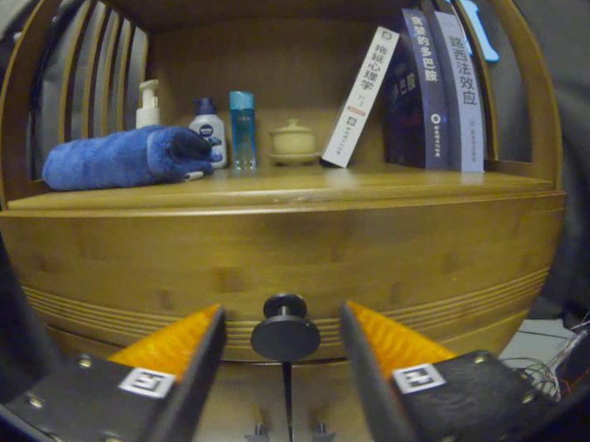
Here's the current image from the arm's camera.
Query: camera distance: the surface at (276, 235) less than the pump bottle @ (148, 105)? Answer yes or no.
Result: Yes
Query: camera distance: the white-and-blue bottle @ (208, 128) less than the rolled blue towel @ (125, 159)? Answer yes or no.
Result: No
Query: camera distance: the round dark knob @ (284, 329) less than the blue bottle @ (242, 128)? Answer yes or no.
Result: Yes
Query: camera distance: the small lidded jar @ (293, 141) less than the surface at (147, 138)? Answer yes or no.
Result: No
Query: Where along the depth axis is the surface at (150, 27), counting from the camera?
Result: 357 millimetres
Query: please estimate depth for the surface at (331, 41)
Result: 432 millimetres
